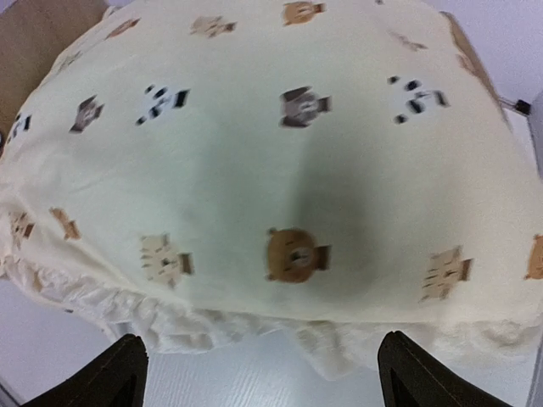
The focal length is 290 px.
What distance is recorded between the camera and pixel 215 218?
13.4cm

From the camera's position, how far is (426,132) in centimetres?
12.7

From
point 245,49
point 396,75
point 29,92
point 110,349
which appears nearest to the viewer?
point 110,349

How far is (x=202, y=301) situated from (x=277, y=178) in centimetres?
7.3

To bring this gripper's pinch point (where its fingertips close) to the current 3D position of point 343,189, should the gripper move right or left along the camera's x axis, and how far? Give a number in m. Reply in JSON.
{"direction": "right", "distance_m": 0.036}

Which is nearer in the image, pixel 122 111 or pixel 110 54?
pixel 122 111

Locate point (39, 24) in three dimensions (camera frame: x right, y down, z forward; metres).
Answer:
(-0.262, -0.208, 0.220)

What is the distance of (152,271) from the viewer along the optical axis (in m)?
0.141

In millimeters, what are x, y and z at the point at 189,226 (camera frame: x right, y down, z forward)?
(-36, 11, 135)

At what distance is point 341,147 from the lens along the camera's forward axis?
13.6 cm

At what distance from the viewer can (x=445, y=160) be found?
0.123 m

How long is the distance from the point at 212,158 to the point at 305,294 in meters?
0.080

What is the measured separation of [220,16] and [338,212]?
169 mm

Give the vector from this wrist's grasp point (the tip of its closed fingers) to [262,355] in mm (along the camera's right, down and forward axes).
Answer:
(-3, 103, 178)

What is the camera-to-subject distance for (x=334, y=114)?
14.2 centimetres

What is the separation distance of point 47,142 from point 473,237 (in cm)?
26.9

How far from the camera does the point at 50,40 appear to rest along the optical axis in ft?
0.796

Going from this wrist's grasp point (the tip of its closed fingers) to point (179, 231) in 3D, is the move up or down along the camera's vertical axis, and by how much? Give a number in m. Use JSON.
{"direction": "up", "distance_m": 0.039}

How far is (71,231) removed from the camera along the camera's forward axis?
0.152 meters

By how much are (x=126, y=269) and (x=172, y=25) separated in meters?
0.182

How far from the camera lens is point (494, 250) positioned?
0.115 metres

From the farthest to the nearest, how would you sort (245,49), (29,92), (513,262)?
(29,92) > (245,49) > (513,262)

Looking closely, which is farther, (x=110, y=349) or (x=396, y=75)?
(x=396, y=75)

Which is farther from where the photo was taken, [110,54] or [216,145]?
[110,54]

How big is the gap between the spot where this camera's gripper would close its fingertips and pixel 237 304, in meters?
0.048

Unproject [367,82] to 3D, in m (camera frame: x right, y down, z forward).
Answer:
(0.055, -0.066, 0.142)

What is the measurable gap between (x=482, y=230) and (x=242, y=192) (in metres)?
0.121
